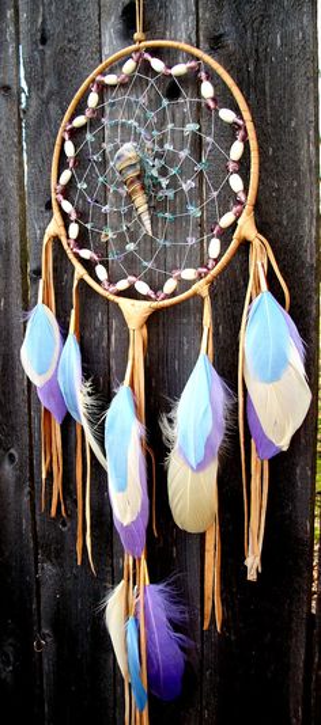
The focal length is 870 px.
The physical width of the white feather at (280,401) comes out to 41 mm.
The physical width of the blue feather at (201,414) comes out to 33 mm.
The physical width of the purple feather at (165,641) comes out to 33 mm.
